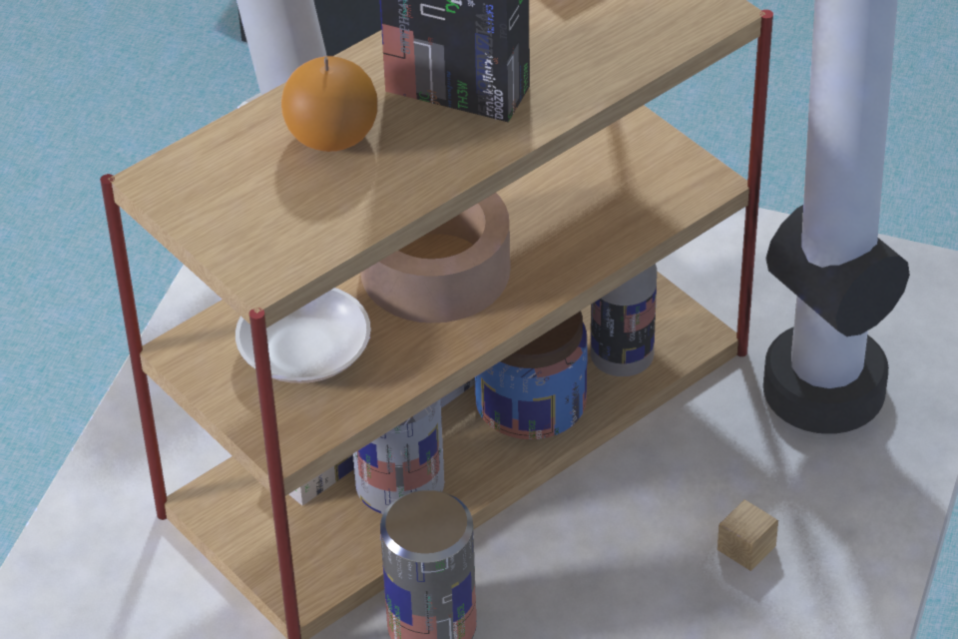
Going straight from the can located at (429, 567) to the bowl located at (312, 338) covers 0.19 metres.
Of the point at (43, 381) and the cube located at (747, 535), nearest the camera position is the cube located at (747, 535).
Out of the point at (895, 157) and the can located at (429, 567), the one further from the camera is the point at (895, 157).
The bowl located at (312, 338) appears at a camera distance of 1.89 metres.
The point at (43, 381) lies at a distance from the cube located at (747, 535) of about 1.45 metres.
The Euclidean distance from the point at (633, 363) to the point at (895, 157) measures 1.46 metres.
